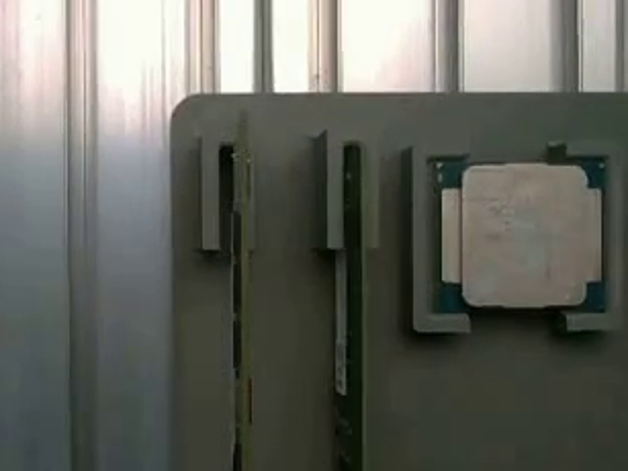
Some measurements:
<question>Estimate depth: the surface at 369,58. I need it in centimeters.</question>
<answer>26.9</answer>
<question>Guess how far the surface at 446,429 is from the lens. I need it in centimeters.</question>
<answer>26.2</answer>
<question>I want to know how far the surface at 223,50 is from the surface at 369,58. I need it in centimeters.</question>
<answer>4.7</answer>
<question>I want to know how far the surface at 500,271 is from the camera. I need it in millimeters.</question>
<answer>253</answer>
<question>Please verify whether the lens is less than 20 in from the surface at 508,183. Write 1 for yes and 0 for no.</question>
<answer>1</answer>
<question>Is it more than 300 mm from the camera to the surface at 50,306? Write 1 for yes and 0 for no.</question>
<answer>0</answer>
